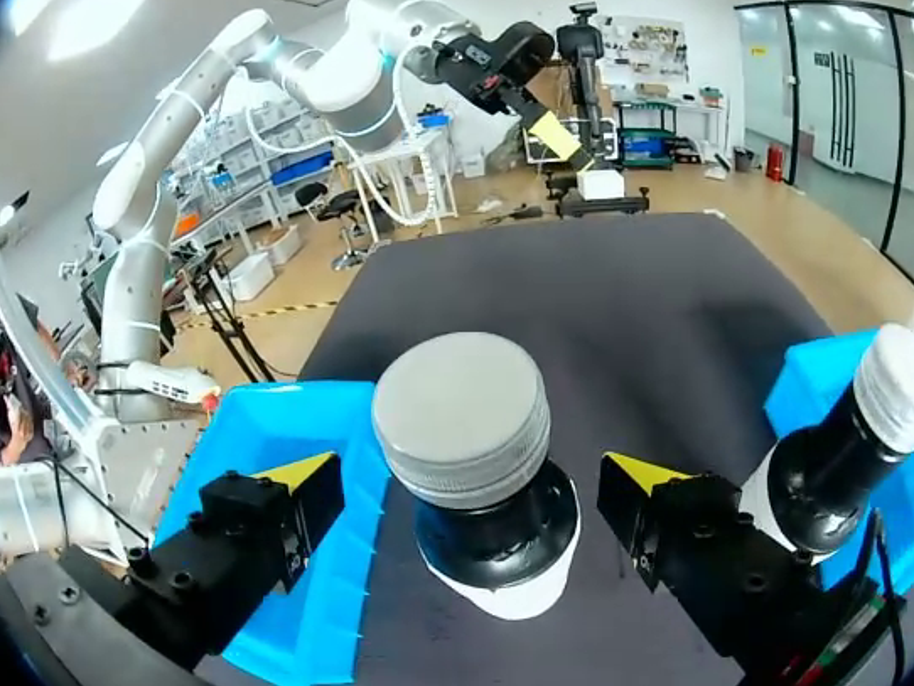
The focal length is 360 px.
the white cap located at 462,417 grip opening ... 3cm.
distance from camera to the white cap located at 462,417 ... 7cm.
